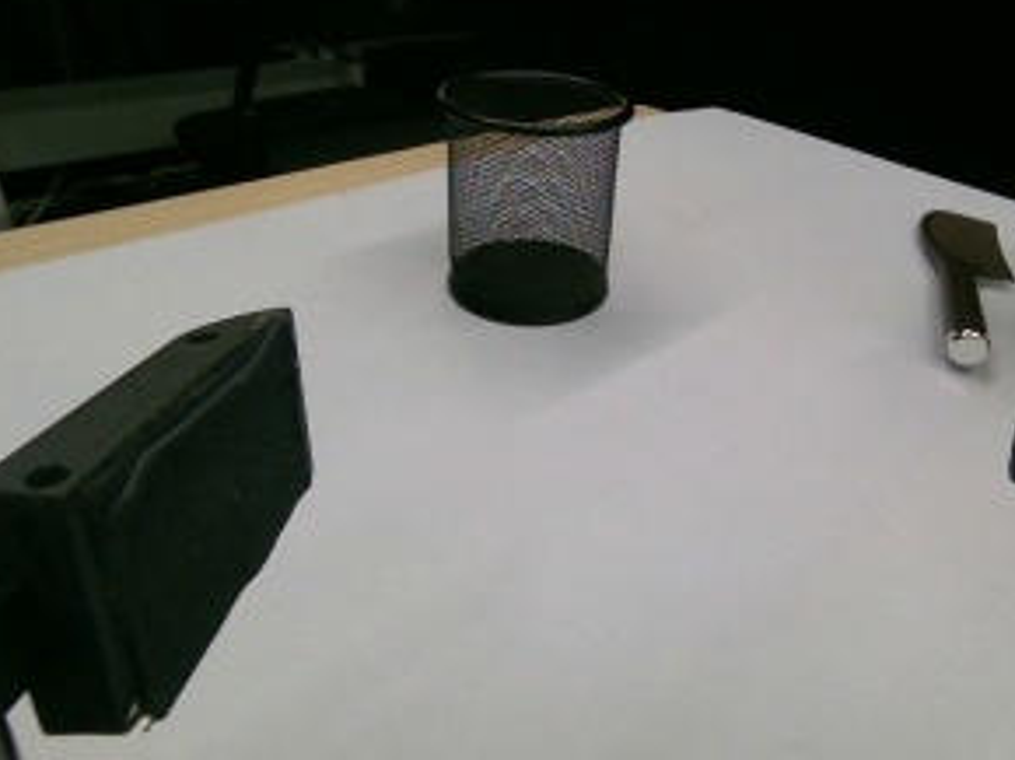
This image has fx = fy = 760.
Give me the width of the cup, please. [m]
0.075

